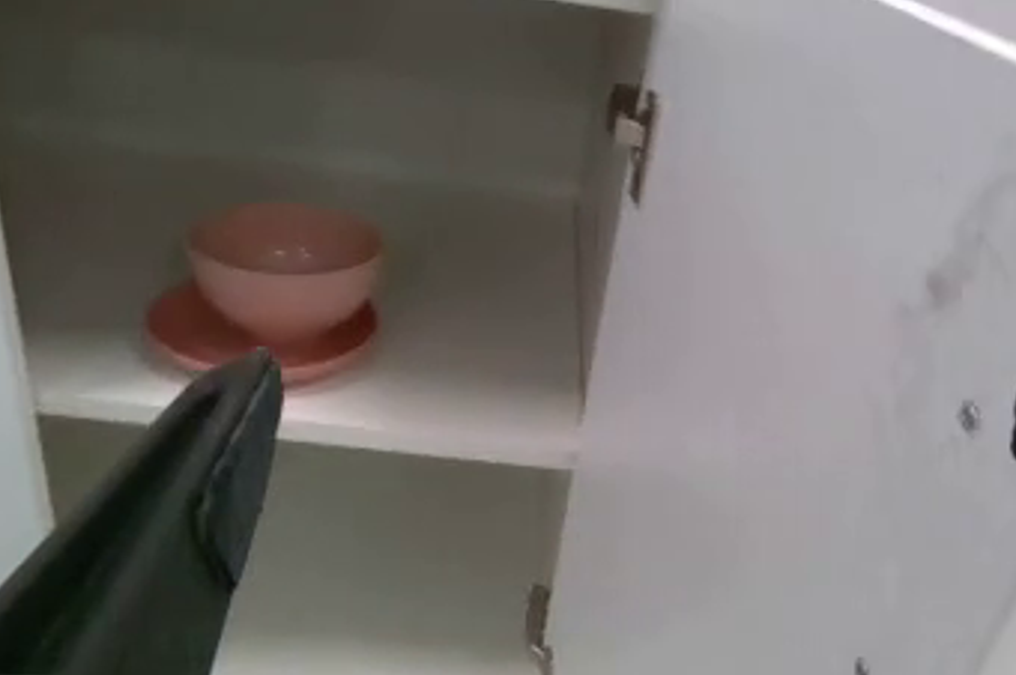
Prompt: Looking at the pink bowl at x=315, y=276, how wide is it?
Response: About 12.4 cm.

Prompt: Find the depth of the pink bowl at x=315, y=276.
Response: About 67.1 cm.

